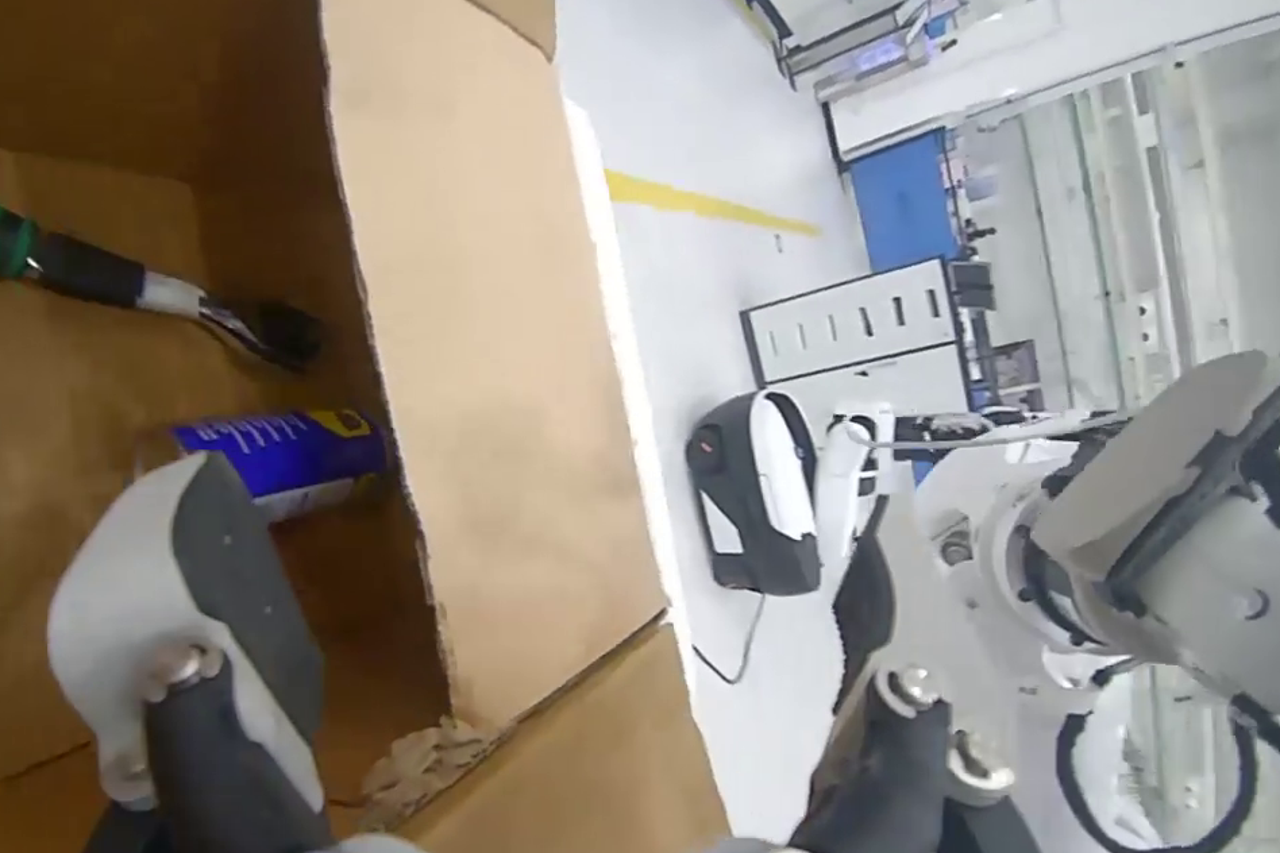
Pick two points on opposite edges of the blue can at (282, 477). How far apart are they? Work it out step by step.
True size ≈ 4.3 cm
Endpoints: (276, 414), (286, 518)
Size in pixels = √((286 − 276)² + (518 − 414)²) = 104 px
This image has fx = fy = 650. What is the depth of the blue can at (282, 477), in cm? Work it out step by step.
Distance from the camera = focal length × true size / size in pixels = 650 × 4.3 / 104 = 26.9 cm
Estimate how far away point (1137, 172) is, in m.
5.031
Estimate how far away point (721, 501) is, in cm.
215.3
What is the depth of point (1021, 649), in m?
0.271
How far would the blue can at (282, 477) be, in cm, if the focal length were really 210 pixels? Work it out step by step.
Distance from the camera = focal length × true size / size in pixels = 210 × 4.3 / 104 = 8.7 cm
